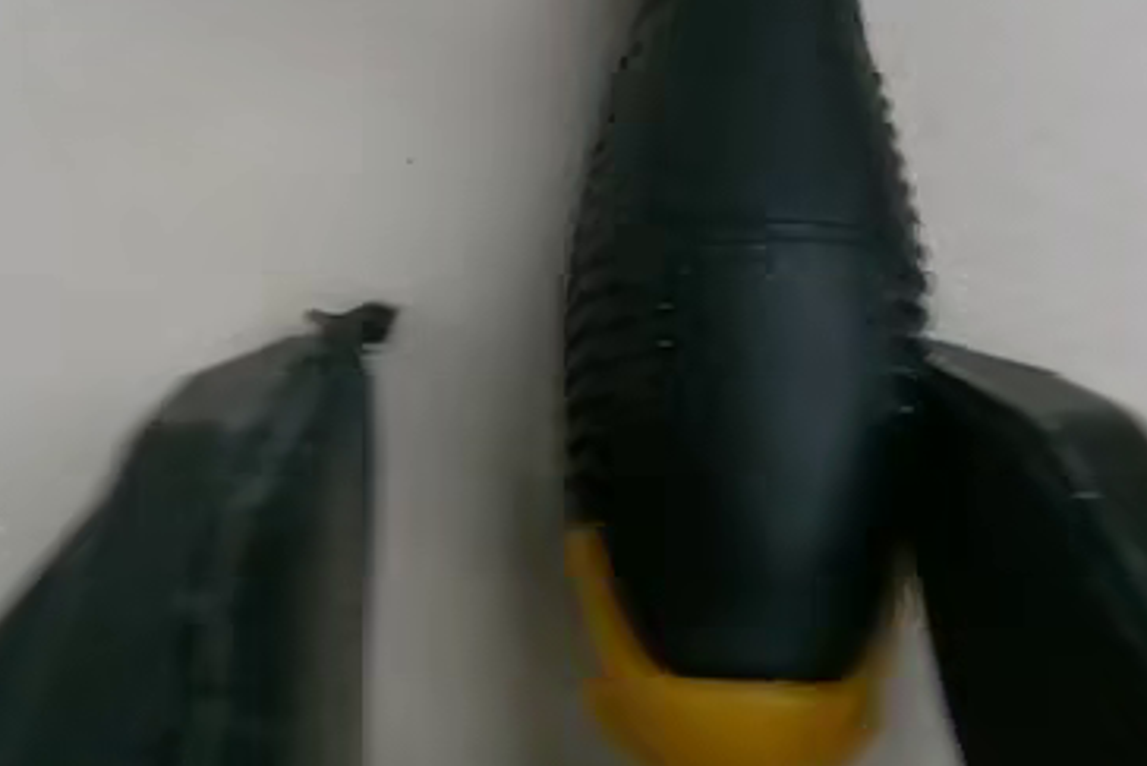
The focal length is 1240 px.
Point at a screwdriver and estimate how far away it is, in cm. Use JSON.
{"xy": [748, 291], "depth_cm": 8.6}
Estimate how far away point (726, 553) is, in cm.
8.3
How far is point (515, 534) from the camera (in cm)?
9.5
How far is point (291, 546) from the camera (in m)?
0.071
